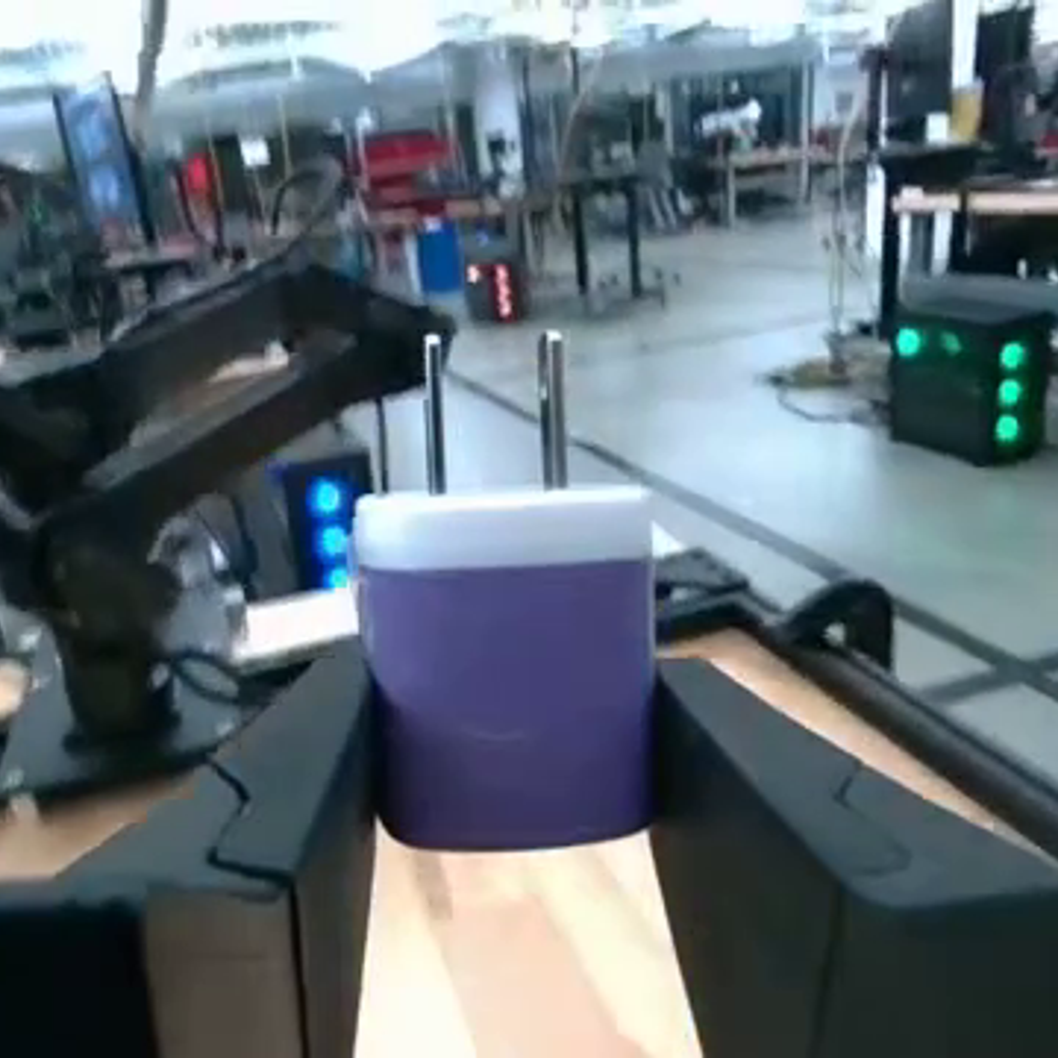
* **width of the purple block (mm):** 27
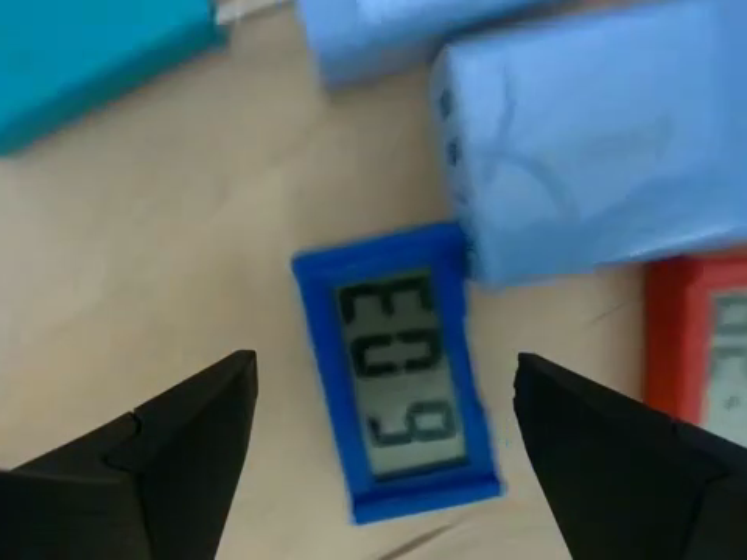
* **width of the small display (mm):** 32
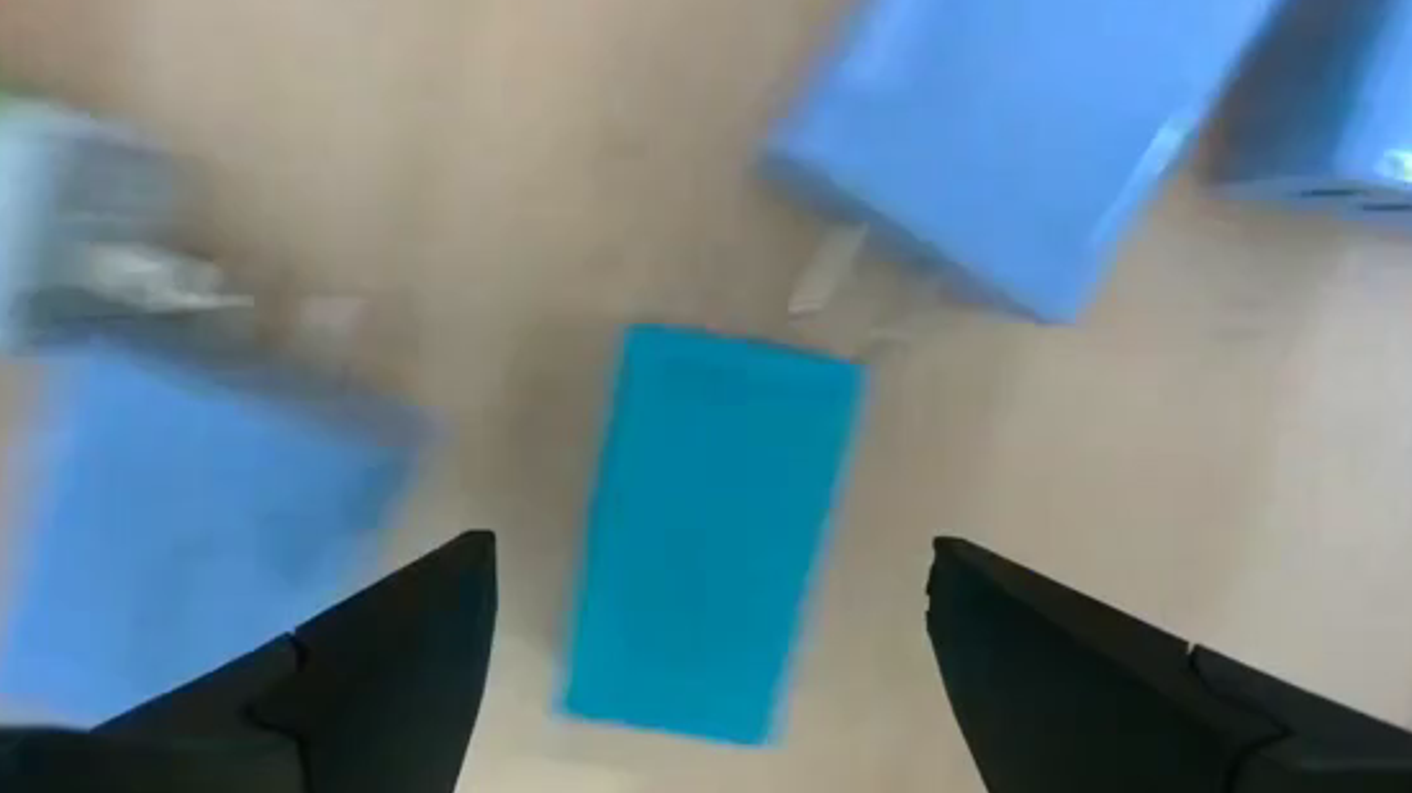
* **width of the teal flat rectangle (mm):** 34
